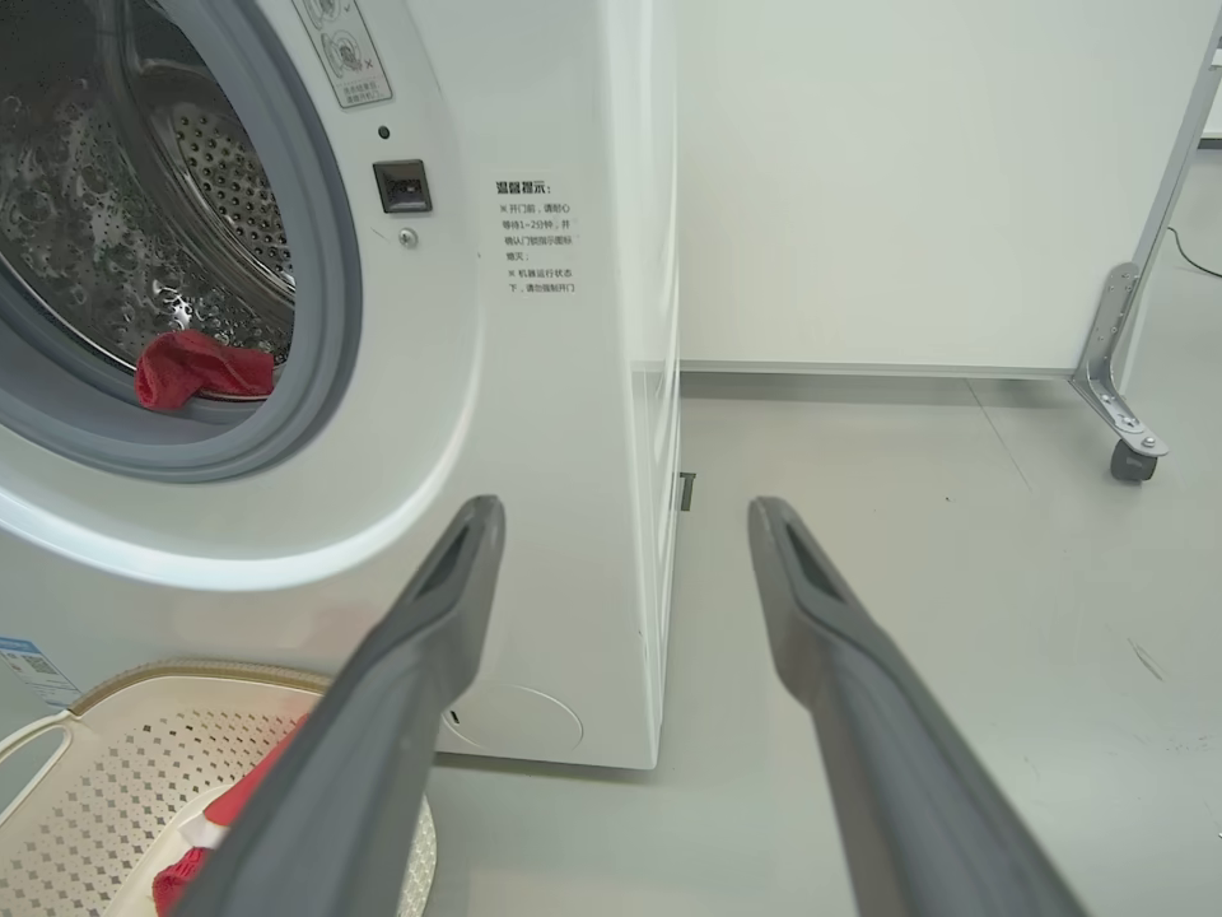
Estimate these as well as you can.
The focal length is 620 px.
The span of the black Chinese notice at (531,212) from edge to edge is 3.0 cm.
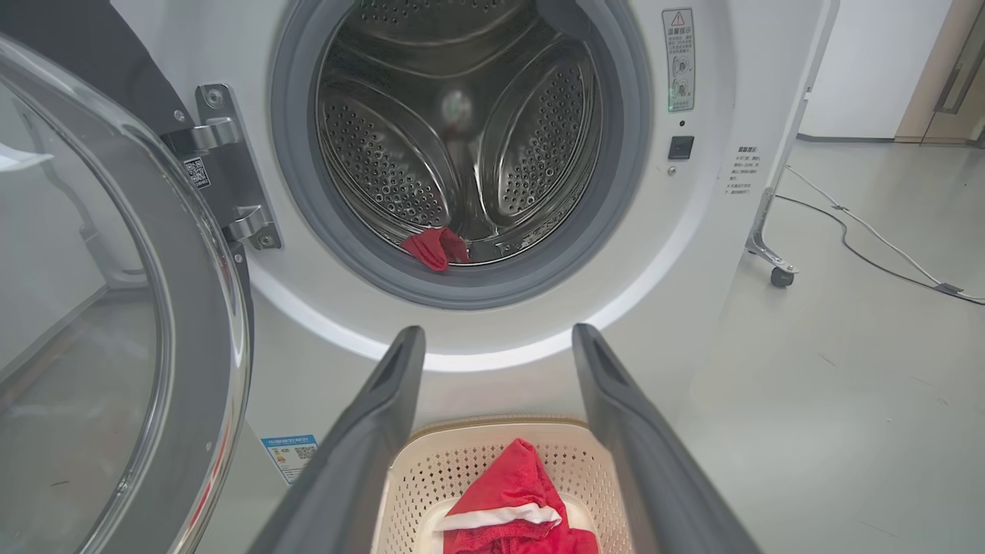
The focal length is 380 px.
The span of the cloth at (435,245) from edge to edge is 5.5 cm.
